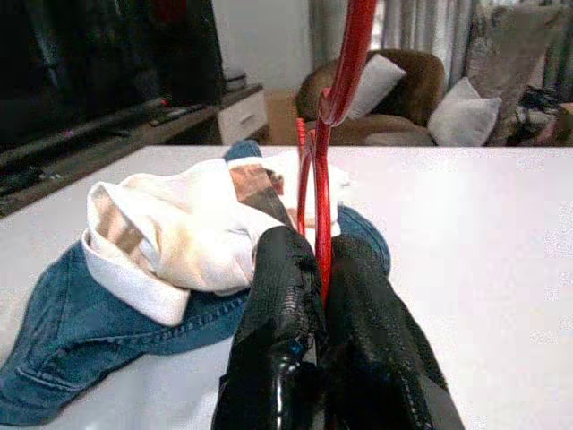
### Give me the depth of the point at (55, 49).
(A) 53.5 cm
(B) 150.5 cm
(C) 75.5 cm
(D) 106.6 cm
(D)

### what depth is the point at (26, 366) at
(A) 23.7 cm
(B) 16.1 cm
(A)

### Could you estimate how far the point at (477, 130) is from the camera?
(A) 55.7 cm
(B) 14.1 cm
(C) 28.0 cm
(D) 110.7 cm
(D)

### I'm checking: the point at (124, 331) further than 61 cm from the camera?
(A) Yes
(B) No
(B)

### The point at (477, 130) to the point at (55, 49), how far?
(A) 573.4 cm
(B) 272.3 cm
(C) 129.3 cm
(C)

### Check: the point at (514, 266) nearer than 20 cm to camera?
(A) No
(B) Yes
(A)

